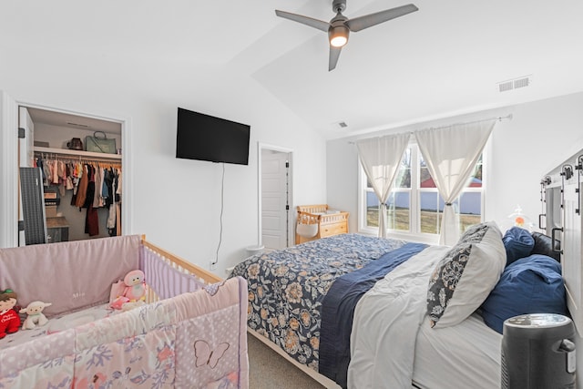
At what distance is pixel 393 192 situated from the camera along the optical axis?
4.40 meters

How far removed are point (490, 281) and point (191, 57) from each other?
11.0ft

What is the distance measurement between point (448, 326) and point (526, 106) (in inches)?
131

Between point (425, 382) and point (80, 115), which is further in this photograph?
point (80, 115)

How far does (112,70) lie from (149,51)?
1.37 ft

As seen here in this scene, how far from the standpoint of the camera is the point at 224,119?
331cm

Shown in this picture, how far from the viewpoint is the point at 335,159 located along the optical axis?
199 inches

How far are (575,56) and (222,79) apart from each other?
12.5 feet

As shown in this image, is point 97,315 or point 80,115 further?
point 80,115

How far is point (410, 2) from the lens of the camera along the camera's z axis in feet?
7.19

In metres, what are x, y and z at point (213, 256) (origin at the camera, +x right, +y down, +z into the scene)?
(-1.05, 0.83, 3.41)

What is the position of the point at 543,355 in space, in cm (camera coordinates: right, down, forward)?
(68, 43, 68)

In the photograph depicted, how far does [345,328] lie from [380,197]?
3188 mm

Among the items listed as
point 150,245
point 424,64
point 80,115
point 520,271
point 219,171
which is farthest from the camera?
point 219,171

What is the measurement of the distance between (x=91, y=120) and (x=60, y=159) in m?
0.79

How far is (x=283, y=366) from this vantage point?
1.89m

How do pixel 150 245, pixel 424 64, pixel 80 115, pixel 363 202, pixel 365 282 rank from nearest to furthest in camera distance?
pixel 365 282 < pixel 150 245 < pixel 80 115 < pixel 424 64 < pixel 363 202

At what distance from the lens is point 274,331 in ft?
6.11

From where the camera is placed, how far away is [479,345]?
1.13 m

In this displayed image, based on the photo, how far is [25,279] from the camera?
63.6 inches

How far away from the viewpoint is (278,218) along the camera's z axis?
4746mm

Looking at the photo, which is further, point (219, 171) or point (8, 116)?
point (219, 171)

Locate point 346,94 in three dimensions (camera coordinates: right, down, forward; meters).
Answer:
(0.80, -1.45, 3.67)
